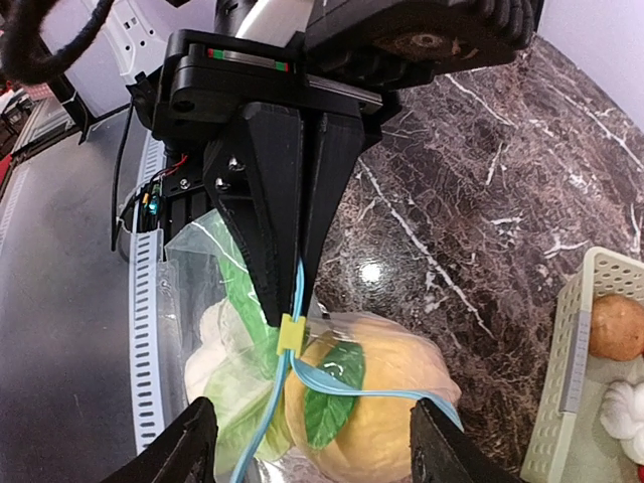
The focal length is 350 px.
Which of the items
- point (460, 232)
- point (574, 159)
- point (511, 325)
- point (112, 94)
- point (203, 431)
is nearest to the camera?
point (203, 431)

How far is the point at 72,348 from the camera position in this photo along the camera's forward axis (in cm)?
34.2

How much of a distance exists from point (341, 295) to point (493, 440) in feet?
0.668

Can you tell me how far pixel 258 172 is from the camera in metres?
0.109

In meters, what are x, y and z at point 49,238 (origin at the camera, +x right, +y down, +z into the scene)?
(-0.420, -0.005, 0.442)

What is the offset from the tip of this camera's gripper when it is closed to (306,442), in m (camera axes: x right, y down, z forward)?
(-0.002, 0.014, 0.008)

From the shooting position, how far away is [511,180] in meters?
0.374

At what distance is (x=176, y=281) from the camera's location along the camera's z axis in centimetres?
36.8

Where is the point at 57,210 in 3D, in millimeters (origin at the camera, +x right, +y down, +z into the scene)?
(-429, -53, 472)

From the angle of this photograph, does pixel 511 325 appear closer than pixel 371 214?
Yes

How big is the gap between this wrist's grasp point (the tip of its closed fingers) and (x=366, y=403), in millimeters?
23

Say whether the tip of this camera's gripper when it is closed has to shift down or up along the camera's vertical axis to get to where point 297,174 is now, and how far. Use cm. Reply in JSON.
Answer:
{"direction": "up", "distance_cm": 7.4}

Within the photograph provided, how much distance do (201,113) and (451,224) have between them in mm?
313

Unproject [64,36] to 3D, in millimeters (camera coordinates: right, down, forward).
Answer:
(-446, -370, 433)

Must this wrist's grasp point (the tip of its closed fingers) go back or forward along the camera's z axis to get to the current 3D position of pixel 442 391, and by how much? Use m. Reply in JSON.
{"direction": "forward", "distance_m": 0.019}

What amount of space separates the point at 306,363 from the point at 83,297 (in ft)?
1.304

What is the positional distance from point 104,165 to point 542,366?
670 millimetres

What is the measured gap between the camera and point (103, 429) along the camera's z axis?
0.948ft

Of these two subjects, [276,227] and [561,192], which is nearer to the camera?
[276,227]

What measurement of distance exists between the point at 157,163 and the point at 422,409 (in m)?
0.500

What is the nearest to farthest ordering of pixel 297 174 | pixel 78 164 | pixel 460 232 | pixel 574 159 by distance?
pixel 297 174
pixel 460 232
pixel 574 159
pixel 78 164

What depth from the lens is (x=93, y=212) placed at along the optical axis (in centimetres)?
45.1

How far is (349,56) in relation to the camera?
0.078 m

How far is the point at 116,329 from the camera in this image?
34.8 centimetres

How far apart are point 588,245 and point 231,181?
39.8 cm

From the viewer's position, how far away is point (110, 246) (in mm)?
411

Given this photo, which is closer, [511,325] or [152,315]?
[511,325]
